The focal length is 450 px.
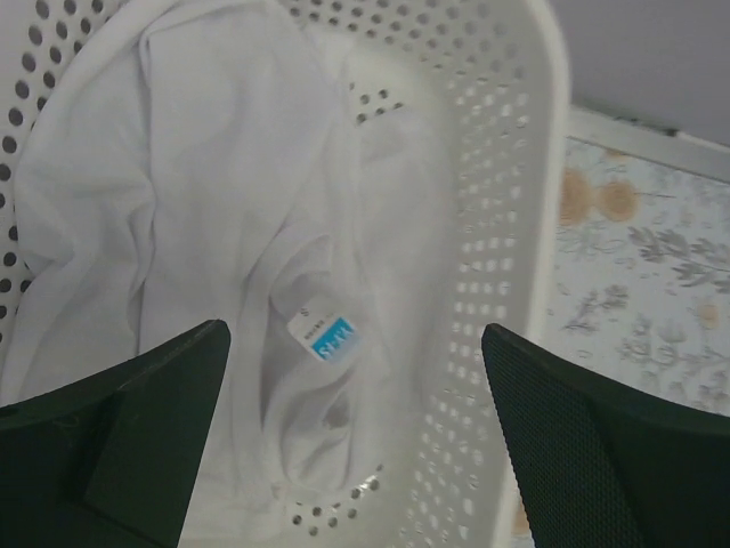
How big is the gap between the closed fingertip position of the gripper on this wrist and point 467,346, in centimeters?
10.0

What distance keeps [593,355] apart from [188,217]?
267 millimetres

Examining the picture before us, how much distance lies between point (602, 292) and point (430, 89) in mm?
175

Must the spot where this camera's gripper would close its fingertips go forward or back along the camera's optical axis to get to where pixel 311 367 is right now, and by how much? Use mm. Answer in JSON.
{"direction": "forward", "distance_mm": 74}

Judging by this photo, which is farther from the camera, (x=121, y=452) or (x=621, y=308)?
(x=621, y=308)

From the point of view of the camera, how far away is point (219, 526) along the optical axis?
0.23 meters

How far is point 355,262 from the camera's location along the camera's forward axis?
252 mm

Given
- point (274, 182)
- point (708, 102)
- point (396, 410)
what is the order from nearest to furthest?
point (274, 182) < point (396, 410) < point (708, 102)

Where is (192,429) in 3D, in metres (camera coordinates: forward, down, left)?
(0.121, 0.041, 0.044)

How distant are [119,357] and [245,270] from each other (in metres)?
0.08

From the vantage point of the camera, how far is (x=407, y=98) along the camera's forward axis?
260 mm

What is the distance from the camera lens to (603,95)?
301 mm

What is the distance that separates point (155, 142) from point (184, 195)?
31 mm

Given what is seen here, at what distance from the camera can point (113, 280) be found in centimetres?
22.4

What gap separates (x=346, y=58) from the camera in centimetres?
25.1

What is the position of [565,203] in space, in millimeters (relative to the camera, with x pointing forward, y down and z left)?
(294, -49, -138)

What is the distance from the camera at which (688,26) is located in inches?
9.09

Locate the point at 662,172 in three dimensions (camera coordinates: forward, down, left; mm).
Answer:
(307, -73, -213)

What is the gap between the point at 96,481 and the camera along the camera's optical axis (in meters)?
0.08

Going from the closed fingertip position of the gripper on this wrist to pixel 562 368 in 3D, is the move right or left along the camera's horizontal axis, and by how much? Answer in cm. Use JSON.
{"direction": "right", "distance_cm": 4.8}

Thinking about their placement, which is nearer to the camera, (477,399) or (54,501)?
(54,501)

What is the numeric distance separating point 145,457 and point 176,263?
156 millimetres

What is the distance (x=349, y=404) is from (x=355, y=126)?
0.15 m

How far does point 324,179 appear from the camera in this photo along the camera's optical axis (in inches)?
9.66

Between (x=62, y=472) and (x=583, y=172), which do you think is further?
(x=583, y=172)

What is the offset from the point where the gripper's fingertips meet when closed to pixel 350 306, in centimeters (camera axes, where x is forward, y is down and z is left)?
(8.9, -0.3, 0.1)

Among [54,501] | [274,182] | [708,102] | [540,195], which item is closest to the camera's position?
[54,501]
